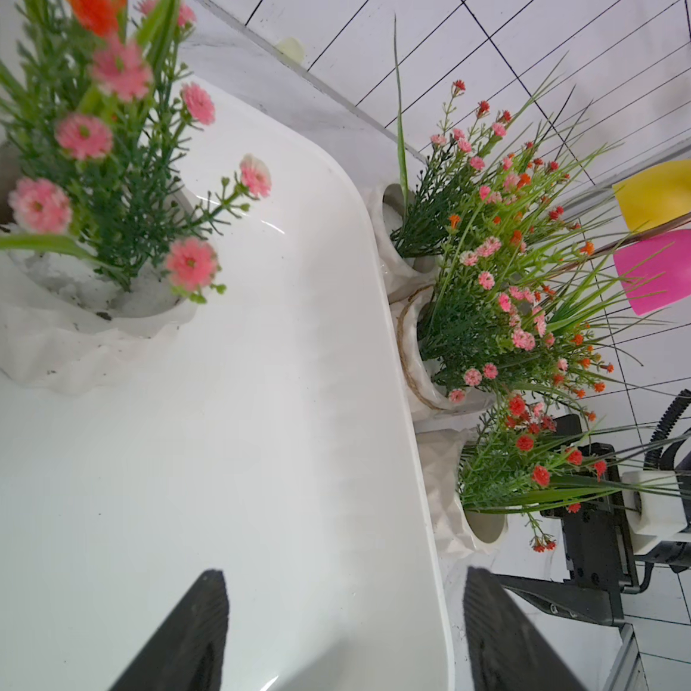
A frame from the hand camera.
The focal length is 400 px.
<question>Given the white flower pot at (58,346), is the potted gypsophila at (101,112) down or up from it in the picture?</question>
<answer>up</answer>
<question>Which way should the gripper move sideways to get away from the potted gypsophila at (101,112), left or right?</question>
<answer>right</answer>
<question>Does steering the gripper right carry it toward the white flower pot at (58,346)? Write 1 for yes and 0 for no.</question>
<answer>0</answer>
<question>Would carrying the potted gypsophila at (101,112) to the white flower pot at (58,346) move it farther from the camera or closer to the camera?</question>
<answer>farther</answer>
